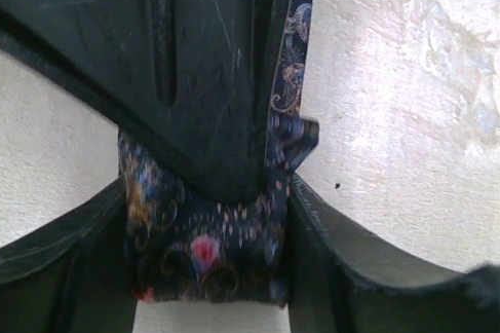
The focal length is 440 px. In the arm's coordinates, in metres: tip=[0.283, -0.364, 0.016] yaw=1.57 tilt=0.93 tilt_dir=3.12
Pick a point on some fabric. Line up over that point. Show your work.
Fabric: at (203, 245)
Spot straight below the gripper: (213, 175)
Offset right in the image: about -0.002 m
Offset up in the image: about -0.013 m
Image right, in the arm's axes = (cos(yaw), sin(yaw)) = (cos(1.57), sin(1.57)) = (0.001, 1.000)
Image up, in the arm's axes = (-sin(yaw), cos(yaw)) = (-1.000, 0.001)
Move = offset right * image right + offset up * image up = -0.002 * (0.001, 1.000) + (-0.013) * (-1.000, 0.001) = (0.013, -0.002) m
Target = tip + move = (0.283, -0.364) + (0.013, -0.002) = (0.296, -0.366) m
Length of the move = sqrt(0.013^2 + (-0.002)^2) = 0.013 m
Lined up already (within 0.02 m)? 0.013 < 0.02, so yes
